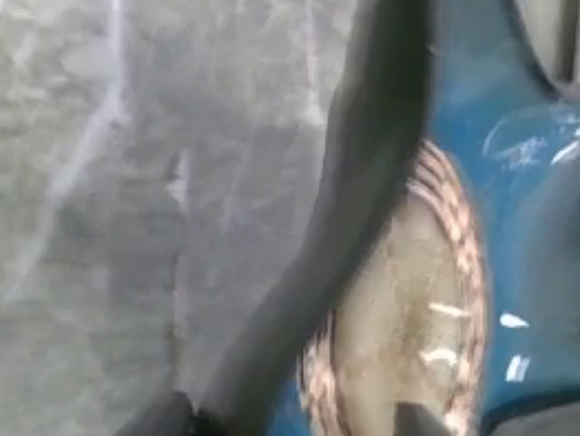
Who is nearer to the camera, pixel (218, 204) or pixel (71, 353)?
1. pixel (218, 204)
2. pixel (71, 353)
2. pixel (71, 353)
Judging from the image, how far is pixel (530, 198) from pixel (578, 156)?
2.1 cm
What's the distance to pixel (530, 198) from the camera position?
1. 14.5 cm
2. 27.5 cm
2. 27.5 cm
